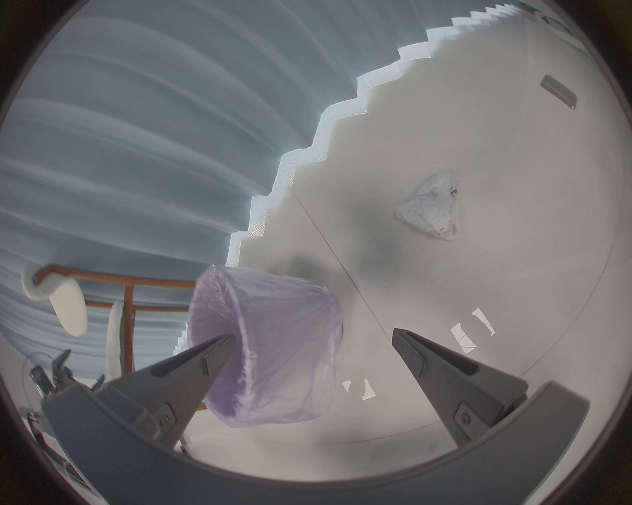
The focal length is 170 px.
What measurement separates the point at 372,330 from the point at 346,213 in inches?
10.03

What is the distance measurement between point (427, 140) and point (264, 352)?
18.12 inches

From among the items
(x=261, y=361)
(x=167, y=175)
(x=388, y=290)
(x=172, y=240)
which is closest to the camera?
(x=261, y=361)

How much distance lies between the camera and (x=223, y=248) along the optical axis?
0.67 metres

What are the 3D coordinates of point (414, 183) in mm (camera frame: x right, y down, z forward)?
(195, -135, 291)

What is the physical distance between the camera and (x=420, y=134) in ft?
0.94

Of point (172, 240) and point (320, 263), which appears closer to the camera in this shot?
point (320, 263)

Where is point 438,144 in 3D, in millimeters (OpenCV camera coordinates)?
(252, -220, 263)

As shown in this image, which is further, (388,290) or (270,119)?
(270,119)

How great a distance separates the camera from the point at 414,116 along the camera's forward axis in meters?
0.30

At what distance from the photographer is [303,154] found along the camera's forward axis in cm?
51.8

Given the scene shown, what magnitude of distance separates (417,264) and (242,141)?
0.54 meters

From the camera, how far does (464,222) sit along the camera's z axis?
0.748 ft

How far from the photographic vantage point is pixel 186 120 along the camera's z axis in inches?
11.25

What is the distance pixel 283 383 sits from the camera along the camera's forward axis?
0.16m

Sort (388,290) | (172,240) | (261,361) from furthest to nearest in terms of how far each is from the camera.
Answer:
(172,240) → (388,290) → (261,361)

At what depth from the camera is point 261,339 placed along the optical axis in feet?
0.51

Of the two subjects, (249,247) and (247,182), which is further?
(249,247)

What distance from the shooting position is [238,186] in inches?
21.10

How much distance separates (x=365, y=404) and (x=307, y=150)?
700 millimetres

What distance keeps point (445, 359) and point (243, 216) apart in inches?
24.82

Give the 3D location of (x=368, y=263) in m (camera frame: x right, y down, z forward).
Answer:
(0.106, 0.022, 0.330)

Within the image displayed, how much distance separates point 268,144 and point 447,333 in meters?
0.65
